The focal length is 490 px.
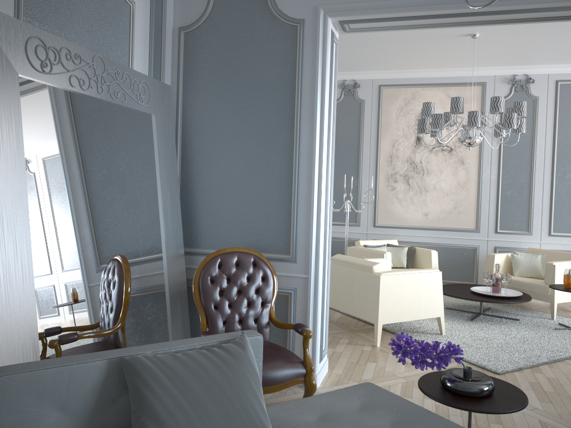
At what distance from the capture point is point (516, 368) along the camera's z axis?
338cm

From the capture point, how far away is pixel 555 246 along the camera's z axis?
5850mm

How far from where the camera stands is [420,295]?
401cm

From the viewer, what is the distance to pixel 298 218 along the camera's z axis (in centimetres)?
294

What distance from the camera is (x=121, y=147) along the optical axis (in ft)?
8.28

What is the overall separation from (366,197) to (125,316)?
156 inches

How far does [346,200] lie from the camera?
6.01 metres

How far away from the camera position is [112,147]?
8.04 ft

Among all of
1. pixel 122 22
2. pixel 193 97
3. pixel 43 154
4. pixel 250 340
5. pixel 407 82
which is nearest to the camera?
pixel 250 340

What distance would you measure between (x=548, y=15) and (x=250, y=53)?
5.57 ft

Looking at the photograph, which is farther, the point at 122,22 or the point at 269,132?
the point at 269,132

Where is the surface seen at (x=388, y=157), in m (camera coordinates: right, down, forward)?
(1.32, -0.61, 6.37)

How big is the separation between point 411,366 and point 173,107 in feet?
7.68

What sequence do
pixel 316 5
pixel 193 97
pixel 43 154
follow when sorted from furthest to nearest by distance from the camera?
pixel 193 97
pixel 316 5
pixel 43 154

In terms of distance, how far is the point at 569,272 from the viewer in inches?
174

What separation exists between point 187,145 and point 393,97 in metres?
3.91

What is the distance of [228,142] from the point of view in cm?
306

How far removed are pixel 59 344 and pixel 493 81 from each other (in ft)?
18.6

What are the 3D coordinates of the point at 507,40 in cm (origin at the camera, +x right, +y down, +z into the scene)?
(222, -164, 494)

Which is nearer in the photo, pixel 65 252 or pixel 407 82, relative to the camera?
pixel 65 252

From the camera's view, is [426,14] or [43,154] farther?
[426,14]

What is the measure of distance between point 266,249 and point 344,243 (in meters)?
3.66

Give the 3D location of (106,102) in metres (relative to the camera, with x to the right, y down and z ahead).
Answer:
(-0.88, -0.51, 2.44)
